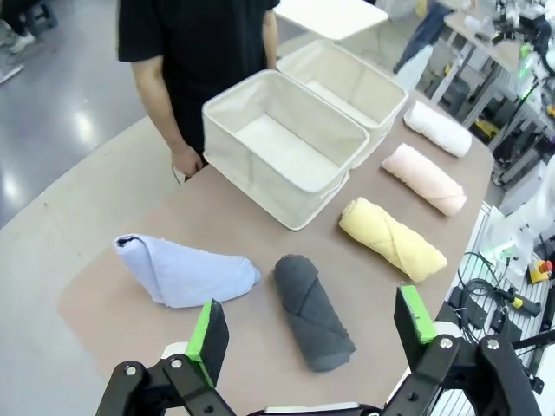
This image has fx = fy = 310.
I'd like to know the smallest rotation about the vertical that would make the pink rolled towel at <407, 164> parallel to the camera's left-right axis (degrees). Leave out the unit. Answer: 39
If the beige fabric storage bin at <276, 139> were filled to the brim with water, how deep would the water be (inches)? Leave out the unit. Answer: 5
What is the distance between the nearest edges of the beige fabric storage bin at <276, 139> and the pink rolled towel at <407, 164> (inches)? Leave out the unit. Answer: 3
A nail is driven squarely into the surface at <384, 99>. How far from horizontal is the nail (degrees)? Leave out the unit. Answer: 1
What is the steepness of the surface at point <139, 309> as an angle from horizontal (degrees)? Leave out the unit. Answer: 0
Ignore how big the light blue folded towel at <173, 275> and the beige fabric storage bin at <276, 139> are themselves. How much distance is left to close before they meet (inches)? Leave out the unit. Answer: 4
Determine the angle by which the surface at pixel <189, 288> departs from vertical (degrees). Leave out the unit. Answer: 18
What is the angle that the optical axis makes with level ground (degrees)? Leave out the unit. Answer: 60
